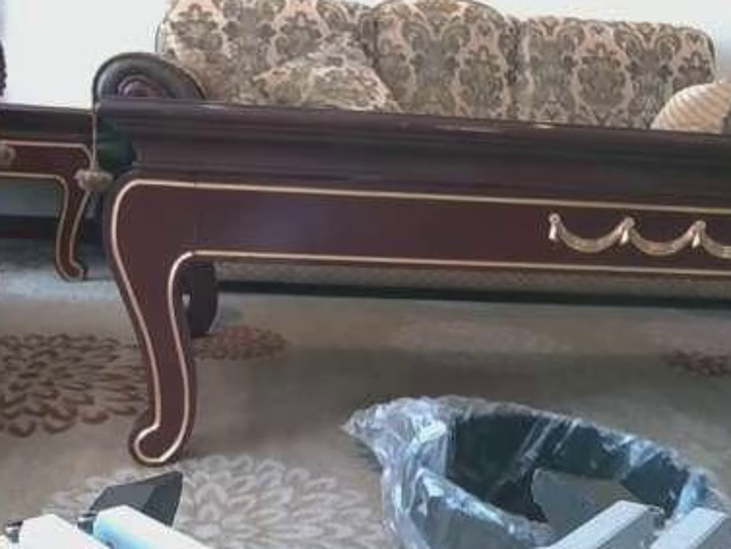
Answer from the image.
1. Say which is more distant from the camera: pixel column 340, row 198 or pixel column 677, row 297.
Pixel column 677, row 297.
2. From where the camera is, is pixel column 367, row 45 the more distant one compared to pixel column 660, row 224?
Yep.
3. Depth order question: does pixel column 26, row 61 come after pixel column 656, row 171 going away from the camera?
Yep.
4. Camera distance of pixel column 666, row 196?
112.1 cm.
